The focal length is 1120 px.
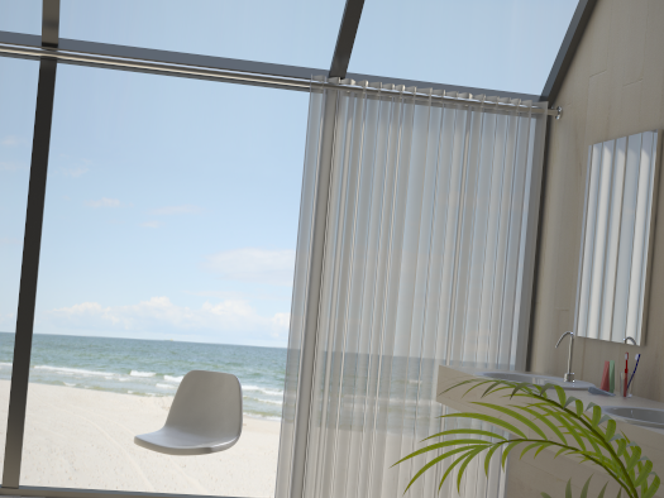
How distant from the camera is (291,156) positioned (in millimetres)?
15663

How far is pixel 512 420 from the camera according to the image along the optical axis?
4363mm

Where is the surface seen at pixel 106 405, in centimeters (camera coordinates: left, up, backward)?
(310, -215, -1531)

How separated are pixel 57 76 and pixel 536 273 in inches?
431

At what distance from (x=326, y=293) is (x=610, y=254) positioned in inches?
52.7

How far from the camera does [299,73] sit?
17.9ft

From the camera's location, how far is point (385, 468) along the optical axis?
5.43 meters

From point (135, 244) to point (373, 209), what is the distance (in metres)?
10.4

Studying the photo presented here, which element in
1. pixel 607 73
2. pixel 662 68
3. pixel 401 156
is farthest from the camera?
pixel 401 156

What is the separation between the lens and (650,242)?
4.50 metres

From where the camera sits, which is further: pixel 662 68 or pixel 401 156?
pixel 401 156

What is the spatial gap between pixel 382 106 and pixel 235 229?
33.7 ft

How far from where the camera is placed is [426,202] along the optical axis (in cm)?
546

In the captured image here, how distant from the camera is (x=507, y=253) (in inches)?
219

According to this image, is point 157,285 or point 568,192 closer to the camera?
point 568,192

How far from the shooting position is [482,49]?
51.3ft

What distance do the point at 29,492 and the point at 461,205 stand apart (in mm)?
2466

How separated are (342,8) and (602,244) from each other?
37.3ft

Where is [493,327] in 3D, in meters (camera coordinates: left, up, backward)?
(-0.80, -0.39, -5.53)

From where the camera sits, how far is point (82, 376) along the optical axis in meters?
15.3

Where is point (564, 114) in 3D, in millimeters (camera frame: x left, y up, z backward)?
(-1138, 659, -5526)

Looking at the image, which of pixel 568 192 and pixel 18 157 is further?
pixel 18 157

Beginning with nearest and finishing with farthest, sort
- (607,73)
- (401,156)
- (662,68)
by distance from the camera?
(662,68), (607,73), (401,156)
